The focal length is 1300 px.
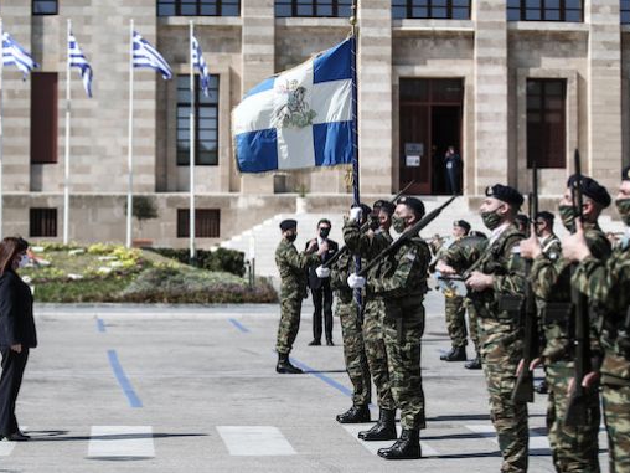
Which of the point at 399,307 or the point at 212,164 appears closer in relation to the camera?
the point at 399,307

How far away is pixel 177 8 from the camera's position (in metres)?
46.6

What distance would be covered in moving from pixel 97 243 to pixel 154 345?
59.5ft

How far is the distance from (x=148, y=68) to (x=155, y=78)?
0.61 metres

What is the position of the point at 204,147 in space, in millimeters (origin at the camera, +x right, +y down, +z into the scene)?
(-3968, -3193, 46655)

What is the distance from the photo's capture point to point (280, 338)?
18.1 metres

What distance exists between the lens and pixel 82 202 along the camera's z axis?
44869mm

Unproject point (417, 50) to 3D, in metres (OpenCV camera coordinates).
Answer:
(3.67, -6.67, 46.70)

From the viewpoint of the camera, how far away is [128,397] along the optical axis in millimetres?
15361

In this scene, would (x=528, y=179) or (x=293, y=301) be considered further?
(x=528, y=179)

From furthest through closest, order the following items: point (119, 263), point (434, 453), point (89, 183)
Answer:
point (89, 183)
point (119, 263)
point (434, 453)

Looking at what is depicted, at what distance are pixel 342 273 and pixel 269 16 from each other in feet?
108

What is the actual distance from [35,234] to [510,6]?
62.2 ft

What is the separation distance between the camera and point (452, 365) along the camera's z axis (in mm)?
19083

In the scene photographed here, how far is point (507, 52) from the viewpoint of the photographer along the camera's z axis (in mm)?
46937

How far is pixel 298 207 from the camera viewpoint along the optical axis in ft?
146

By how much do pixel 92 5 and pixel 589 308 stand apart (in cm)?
4024

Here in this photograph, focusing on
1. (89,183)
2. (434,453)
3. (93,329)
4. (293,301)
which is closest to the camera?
(434,453)

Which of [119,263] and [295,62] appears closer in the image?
[119,263]

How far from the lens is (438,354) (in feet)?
68.1

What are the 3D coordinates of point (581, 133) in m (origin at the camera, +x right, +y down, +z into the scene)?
(9.72, -3.76, 47.49)

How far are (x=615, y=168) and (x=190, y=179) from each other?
15280 mm

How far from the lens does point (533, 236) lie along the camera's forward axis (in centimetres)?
811
